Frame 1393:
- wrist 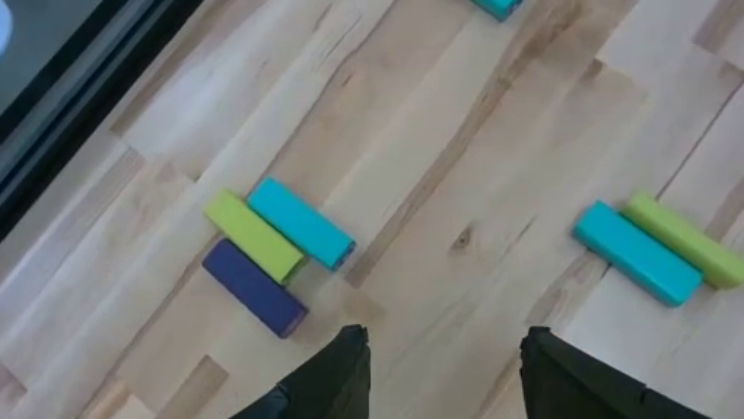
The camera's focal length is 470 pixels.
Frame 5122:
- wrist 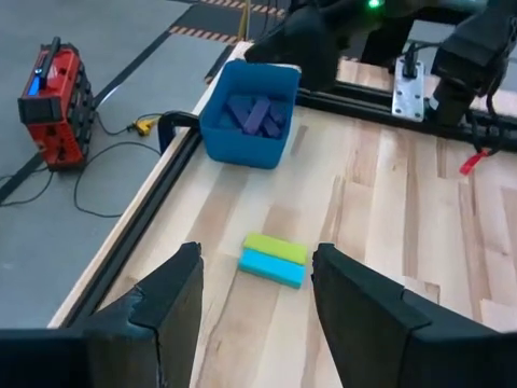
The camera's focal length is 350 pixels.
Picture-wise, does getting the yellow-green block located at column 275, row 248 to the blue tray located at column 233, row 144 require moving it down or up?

up

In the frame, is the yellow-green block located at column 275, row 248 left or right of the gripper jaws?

right

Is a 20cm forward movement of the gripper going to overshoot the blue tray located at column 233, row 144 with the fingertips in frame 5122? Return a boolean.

False

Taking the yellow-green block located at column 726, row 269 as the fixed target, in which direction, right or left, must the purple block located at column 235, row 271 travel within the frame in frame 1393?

right

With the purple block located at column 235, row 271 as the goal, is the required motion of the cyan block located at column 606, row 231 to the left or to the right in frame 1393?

left

